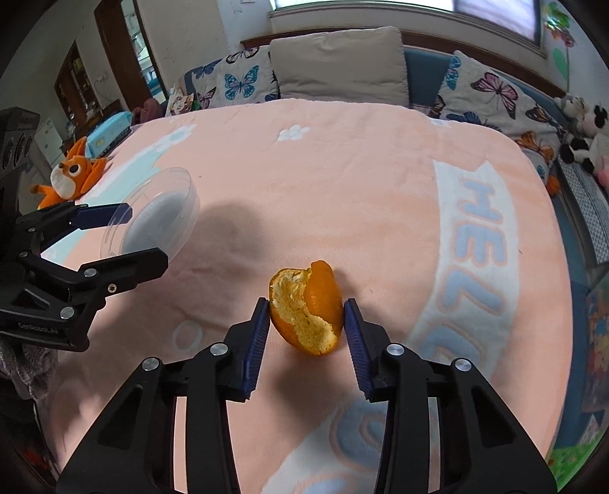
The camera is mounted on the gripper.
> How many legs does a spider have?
Eight
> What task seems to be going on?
Picking up orange peel
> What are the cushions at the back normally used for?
Resting or leaning on
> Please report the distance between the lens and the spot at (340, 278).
Roughly 15.4 cm.
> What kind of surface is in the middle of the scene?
It is a surface covered with a pale pink cloth that has printed lettering.
